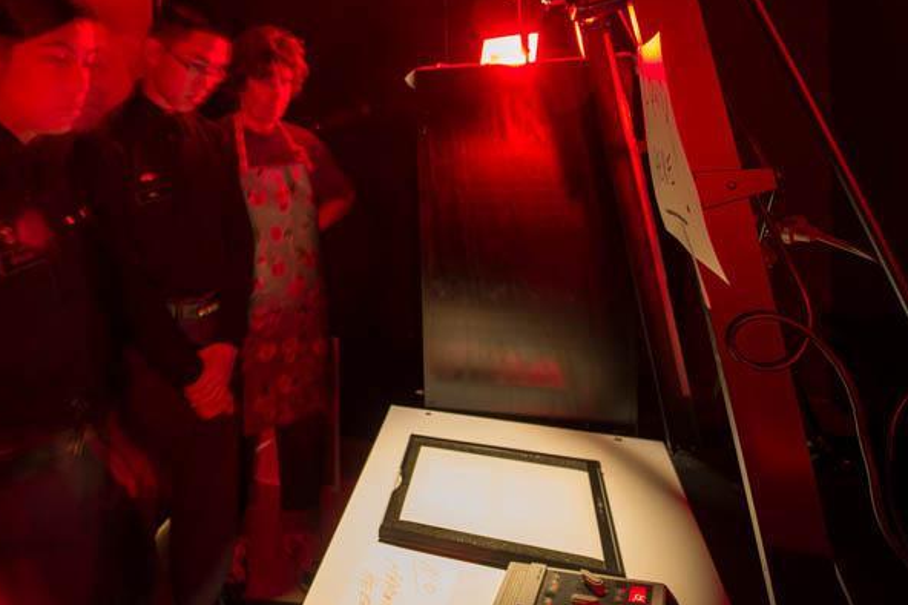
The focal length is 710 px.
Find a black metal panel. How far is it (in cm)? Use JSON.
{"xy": [523, 249], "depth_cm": 148.0}
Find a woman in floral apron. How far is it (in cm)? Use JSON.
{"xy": [282, 307], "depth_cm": 200.0}
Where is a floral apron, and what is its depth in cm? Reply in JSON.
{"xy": [284, 295], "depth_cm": 199.9}
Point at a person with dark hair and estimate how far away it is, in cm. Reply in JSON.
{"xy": [178, 292], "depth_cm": 169.3}
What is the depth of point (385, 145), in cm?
238.9
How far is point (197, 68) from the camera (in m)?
1.80
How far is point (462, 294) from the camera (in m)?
1.52
